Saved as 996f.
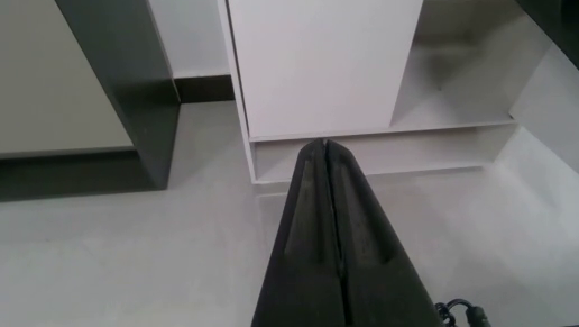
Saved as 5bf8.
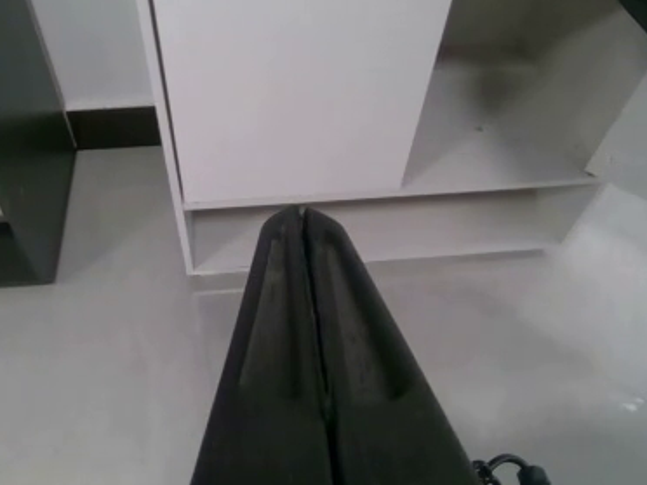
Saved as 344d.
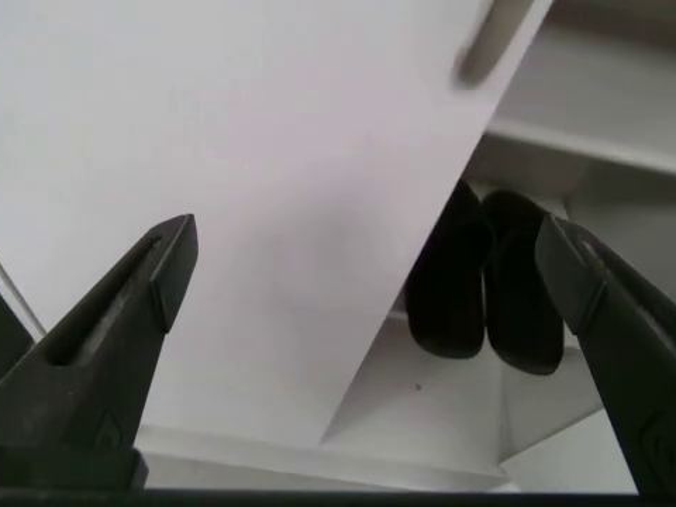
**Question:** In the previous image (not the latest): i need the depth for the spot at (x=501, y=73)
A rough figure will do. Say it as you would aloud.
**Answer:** seven hundred fifty-six millimetres

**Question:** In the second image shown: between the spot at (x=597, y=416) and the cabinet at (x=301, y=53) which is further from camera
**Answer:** the spot at (x=597, y=416)

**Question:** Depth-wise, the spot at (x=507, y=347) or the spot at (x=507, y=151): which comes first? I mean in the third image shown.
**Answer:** the spot at (x=507, y=347)

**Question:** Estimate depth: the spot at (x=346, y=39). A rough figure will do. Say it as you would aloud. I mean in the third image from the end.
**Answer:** four hundred seventy-seven millimetres

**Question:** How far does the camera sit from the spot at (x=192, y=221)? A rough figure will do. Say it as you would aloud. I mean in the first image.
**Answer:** six hundred sixty-eight millimetres

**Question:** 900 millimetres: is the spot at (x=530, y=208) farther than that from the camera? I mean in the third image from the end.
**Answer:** no

